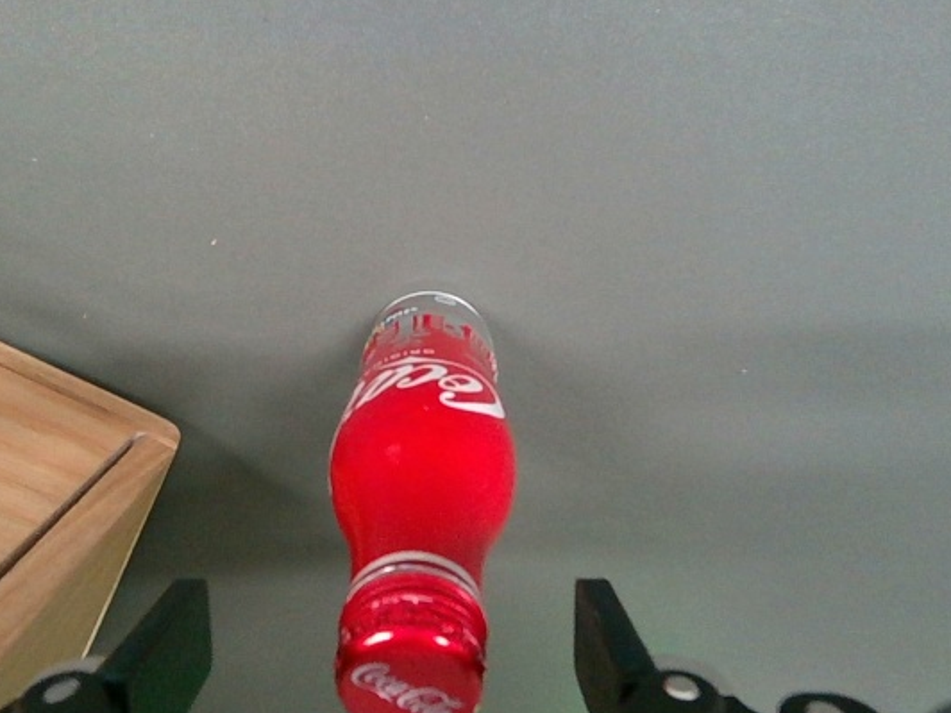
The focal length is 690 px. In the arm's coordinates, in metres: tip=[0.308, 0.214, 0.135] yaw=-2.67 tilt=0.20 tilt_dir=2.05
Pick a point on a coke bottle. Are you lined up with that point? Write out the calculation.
Coke bottle: at (422, 470)
Going straight down, the gripper lands at: (383, 598)
Offset right in the image ≈ 0.010 m
Offset up in the image ≈ 0.023 m
Image right, in the arm's axes = (cos(yaw), sin(yaw)) = (cos(-2.67), sin(-2.67)) = (-0.891, -0.454)
Image up, in the arm's axes = (-sin(yaw), cos(yaw)) = (0.454, -0.891)
Move = offset right × image right + offset up × image up = 0.010 × (-0.891, -0.454) + 0.023 × (0.454, -0.891) = (0.002, -0.025) m
New position = tip + move = (0.308, 0.214) + (0.002, -0.025) = (0.310, 0.189) m
Distance to move = √(0.002² + (-0.025)²) = 0.025 m
Lined up (within 0.02 m)? 0.025 ≥ 0.02, so no
